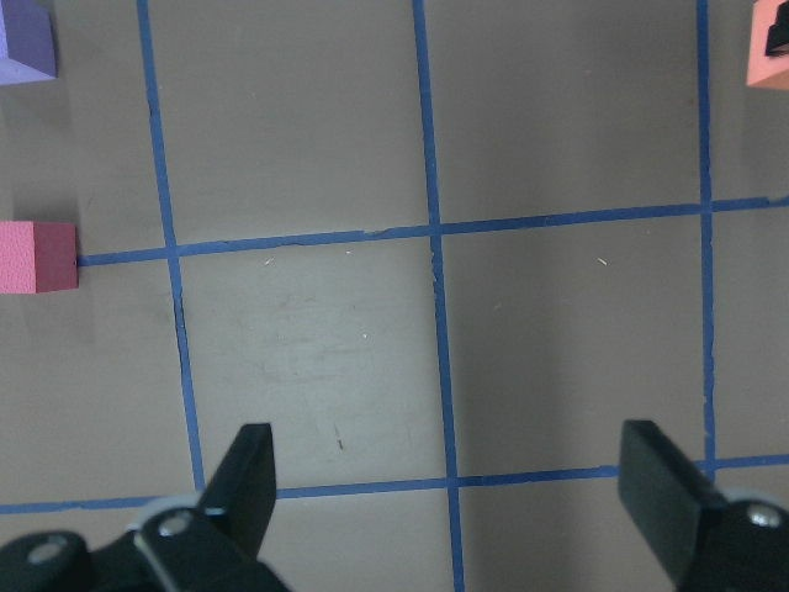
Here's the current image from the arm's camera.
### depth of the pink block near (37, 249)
47.0 cm

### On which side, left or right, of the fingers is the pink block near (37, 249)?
left

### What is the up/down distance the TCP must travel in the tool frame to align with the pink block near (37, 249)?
up 1.0 cm

